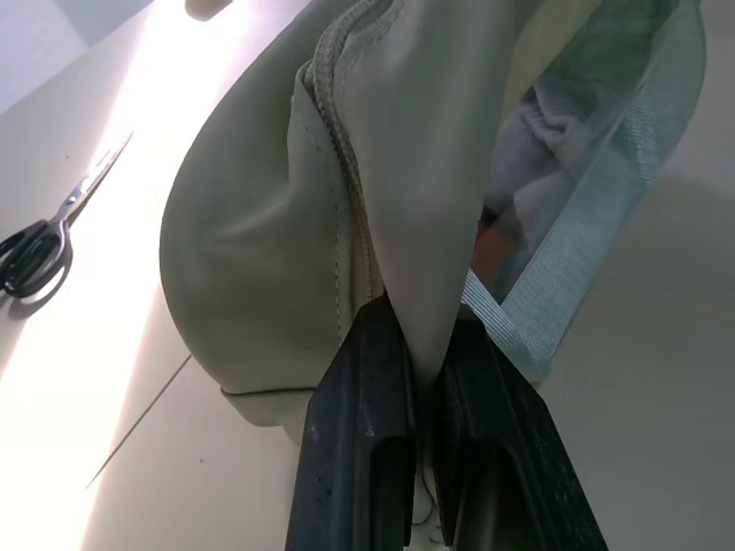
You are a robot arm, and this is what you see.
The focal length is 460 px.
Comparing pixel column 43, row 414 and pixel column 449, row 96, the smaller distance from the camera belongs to pixel column 449, row 96.
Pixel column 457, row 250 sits 7 cm from the camera.
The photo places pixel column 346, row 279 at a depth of 10 cm.
